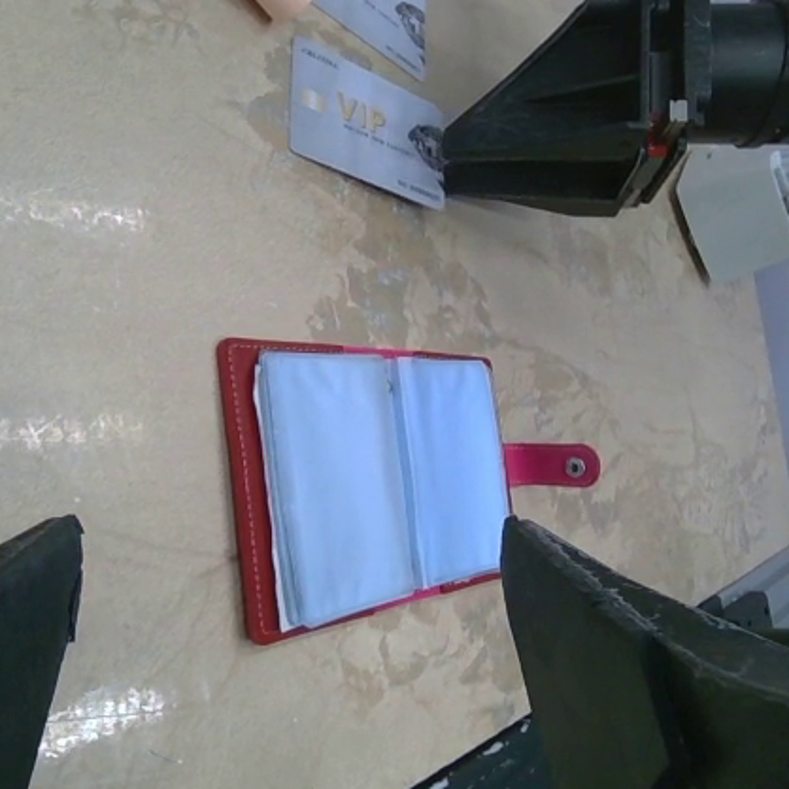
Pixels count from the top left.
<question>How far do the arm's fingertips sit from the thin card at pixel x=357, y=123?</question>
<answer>The thin card at pixel x=357, y=123 is 22.9 cm away.</answer>
